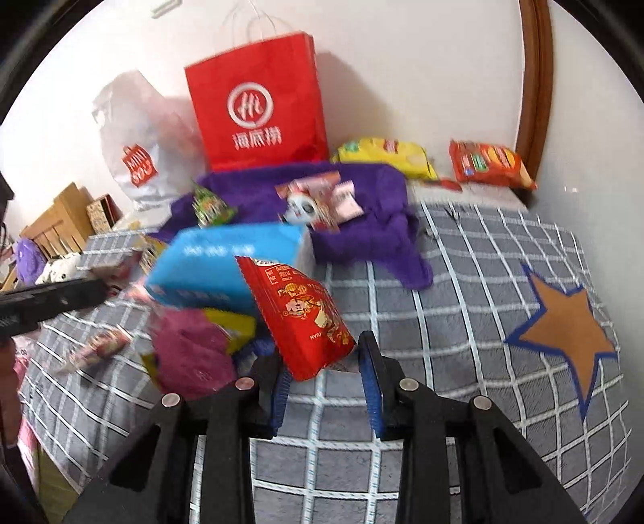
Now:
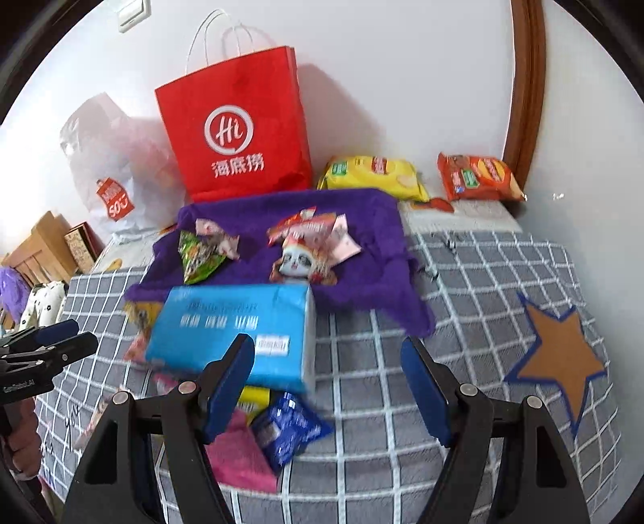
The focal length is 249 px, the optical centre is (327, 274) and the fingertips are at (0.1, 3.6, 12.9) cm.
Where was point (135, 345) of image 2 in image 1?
[139, 284]
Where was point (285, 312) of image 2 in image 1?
[282, 243]
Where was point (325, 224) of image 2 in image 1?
[330, 180]
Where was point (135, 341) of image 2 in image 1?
[140, 281]
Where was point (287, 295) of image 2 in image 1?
[285, 230]
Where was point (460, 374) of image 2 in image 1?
[457, 329]
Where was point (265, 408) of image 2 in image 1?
[249, 339]
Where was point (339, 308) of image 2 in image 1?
[337, 259]
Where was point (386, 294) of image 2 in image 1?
[383, 243]
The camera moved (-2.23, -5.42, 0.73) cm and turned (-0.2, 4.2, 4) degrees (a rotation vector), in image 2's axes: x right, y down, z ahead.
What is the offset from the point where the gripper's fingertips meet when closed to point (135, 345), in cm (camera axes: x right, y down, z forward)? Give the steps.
In image 1: (139, 284)
Lens distortion: too large to triangulate
Estimated depth ≈ 21.8 cm
Right of the camera ≈ -22.5 cm
Down from the camera ≈ 8.3 cm
From the fingertips = (right, down, depth) - fingertips = (-22.5, 8.3, 21.8) - (0.1, 3.6, 12.9) = (-22.6, 4.7, 8.9) cm
Between the fingers? no
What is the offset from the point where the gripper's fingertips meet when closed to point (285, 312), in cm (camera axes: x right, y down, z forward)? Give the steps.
In image 1: (282, 243)
Lens distortion: small
Corrected for the turn = (282, 243) rotated by (0.2, -4.2, -4) degrees = (261, 246)
Shift in y = 246 - 312 = -66 px
Pixels from centre = 246 - 274 = -28 px
Depth = (focal length · move down - pixels from centre · move ahead) / shift = (249 · (-5.42) - (-28) · 0.73) / (-66) = (-1349.58 - (-20.44)) / (-66) = -1329.14 / (-66) = 20.1 cm
Right of the camera = (x - centre x) · depth / focal length = (285 - 327) · 20.1 / 249 = -3.4 cm
Down from the camera = (y - centre y) · depth / focal length = (312 - 274) · 20.1 / 249 = 3.1 cm
From the fingertips = (right, down, depth) - fingertips = (-3.4, 3.1, 20.1) - (0.1, 3.6, 12.9) = (-3.5, -0.5, 7.2) cm
Between the fingers? no
